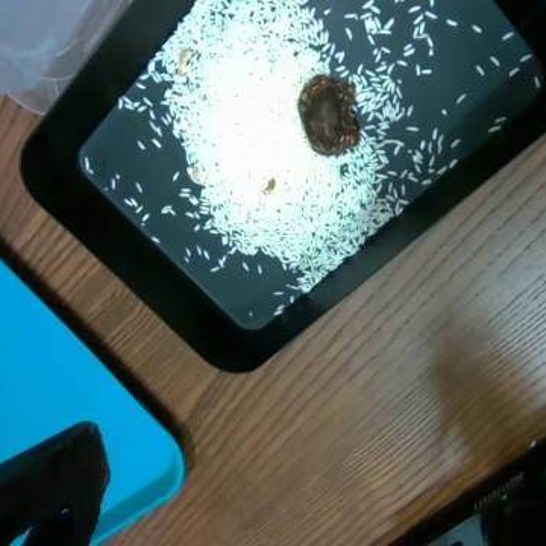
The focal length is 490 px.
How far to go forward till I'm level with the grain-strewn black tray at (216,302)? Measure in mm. 229
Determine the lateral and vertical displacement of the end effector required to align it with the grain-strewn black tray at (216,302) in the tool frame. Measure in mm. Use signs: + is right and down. (-86, 90)
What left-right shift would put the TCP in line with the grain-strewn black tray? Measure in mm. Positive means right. -86
